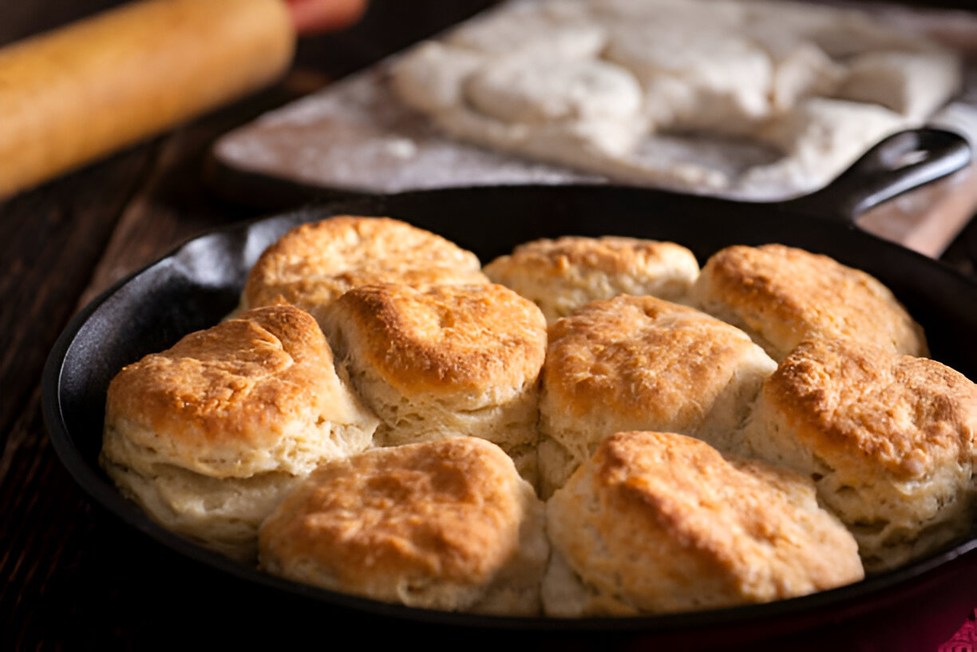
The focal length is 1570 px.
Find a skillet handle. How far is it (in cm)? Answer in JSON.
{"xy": [886, 173], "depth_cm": 54.9}
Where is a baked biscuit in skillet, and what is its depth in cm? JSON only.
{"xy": [686, 532], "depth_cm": 36.5}
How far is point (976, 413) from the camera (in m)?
0.410
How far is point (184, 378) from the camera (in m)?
0.415
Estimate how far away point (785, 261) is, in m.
0.489
